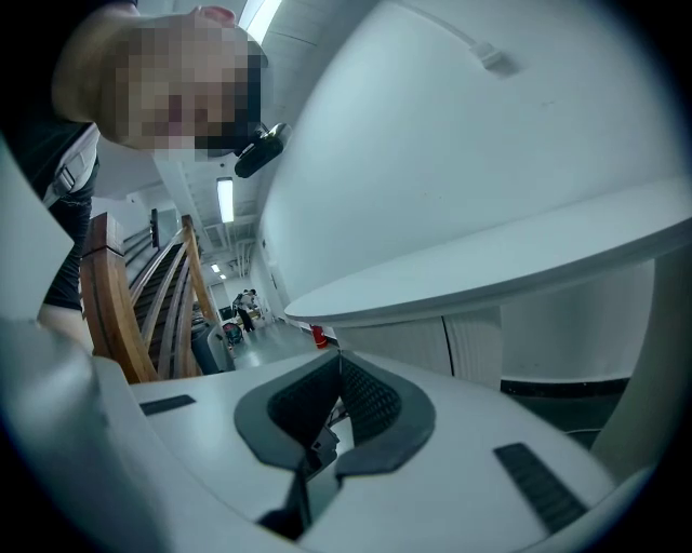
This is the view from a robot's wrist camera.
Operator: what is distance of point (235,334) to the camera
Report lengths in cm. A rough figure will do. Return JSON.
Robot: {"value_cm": 284}
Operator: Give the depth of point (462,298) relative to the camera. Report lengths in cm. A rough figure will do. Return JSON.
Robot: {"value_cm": 10}
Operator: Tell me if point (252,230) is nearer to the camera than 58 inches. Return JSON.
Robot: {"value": false}
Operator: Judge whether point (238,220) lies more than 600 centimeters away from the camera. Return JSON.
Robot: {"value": false}
